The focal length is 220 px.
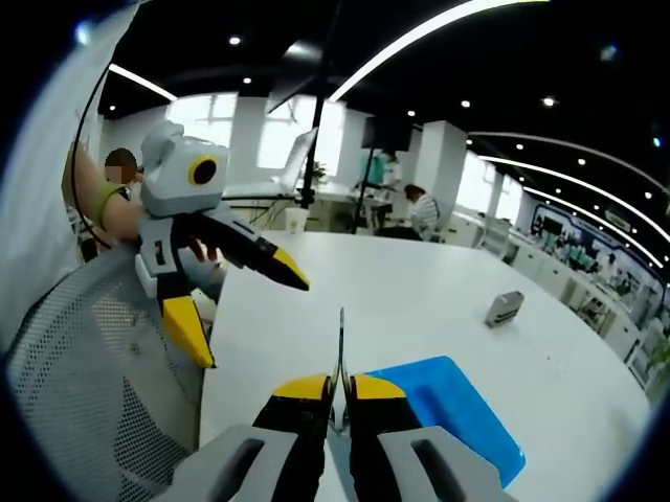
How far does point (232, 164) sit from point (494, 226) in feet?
14.379

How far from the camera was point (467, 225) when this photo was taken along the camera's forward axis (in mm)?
2748

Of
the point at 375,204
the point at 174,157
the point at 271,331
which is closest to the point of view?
the point at 174,157

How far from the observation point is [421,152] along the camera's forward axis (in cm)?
359.3

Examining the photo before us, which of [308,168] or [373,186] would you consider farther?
[373,186]

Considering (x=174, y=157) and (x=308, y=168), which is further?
(x=308, y=168)

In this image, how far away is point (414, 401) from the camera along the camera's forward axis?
210mm

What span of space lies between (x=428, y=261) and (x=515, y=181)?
254.47 inches

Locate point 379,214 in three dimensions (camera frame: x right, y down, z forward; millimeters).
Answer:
(445, -578, 2285)

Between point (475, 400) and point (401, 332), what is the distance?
177 millimetres

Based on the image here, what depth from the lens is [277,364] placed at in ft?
0.778

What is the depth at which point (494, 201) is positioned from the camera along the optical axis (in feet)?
15.294

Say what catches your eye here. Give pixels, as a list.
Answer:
- tweezers [342, 346]

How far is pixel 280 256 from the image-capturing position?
20.5 centimetres

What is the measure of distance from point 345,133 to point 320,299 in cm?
433.5

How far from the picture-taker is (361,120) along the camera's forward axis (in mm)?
3687

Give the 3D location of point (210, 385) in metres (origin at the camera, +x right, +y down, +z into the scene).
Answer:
(-0.136, 0.125, 0.185)

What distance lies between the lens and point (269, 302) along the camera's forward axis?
343 millimetres
